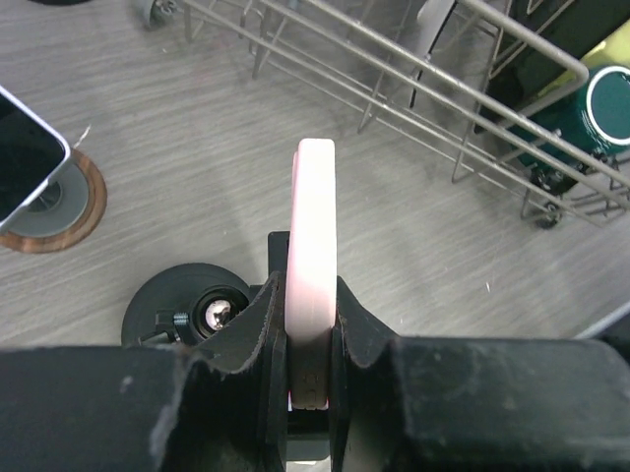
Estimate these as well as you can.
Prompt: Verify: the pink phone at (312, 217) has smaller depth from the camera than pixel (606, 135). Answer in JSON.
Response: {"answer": true}

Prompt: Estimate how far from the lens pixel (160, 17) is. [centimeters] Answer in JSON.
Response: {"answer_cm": 35.4}

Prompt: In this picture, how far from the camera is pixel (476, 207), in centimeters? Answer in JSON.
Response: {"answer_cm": 42.9}

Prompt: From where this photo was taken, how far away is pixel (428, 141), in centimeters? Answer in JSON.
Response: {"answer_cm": 42.8}

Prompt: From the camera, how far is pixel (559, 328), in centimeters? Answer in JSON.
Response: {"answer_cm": 43.0}

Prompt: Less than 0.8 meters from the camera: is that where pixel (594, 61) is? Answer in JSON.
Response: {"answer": true}

